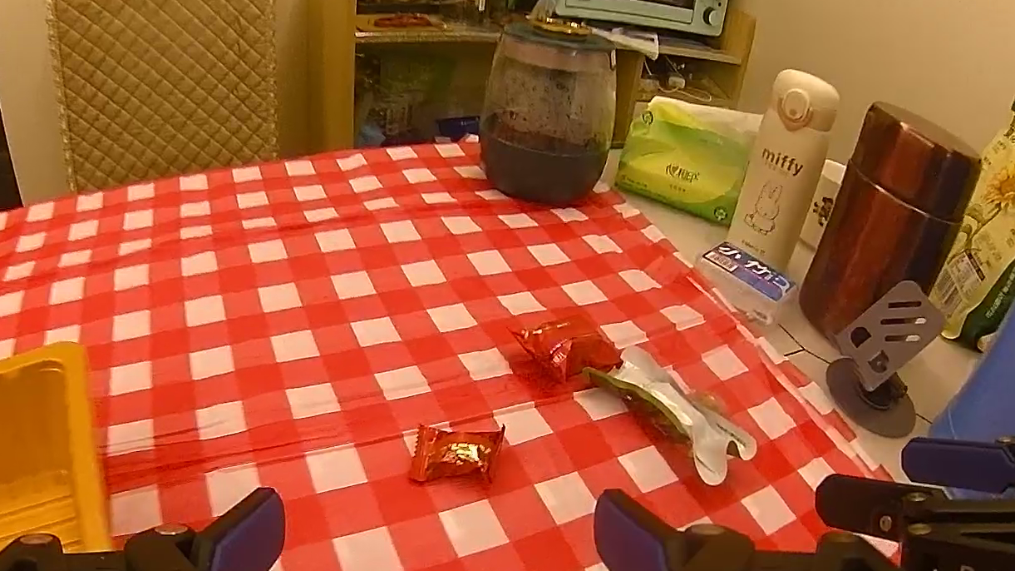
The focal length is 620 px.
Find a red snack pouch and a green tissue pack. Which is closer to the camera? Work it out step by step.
Red snack pouch: at (445, 454), depth ≈ 31.7 cm
Green tissue pack: at (686, 153), depth ≈ 57.7 cm
Comparison: 31.7 < 57.7
Closer to the camera: red snack pouch
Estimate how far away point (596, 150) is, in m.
0.54
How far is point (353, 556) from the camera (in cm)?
28.1
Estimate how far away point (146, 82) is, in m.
0.97
